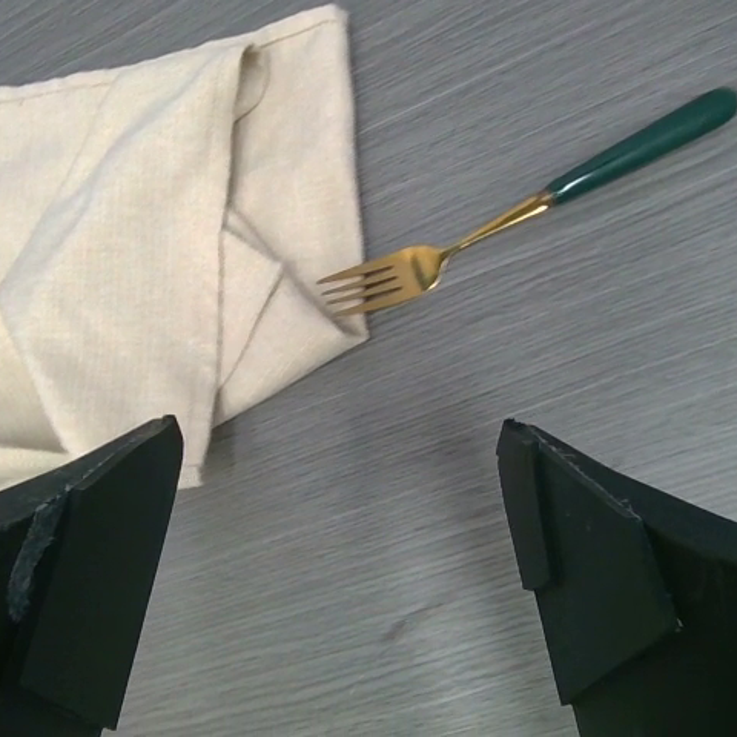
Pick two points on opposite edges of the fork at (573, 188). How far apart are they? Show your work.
Real size ≈ 18.8 cm
Opposite edges: (330, 307), (736, 110)
Size in the image = √((736 − 330)² + (307 − 110)²) = 451 px
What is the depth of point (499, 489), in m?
0.26
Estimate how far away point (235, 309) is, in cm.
28.9
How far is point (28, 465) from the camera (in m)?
0.28
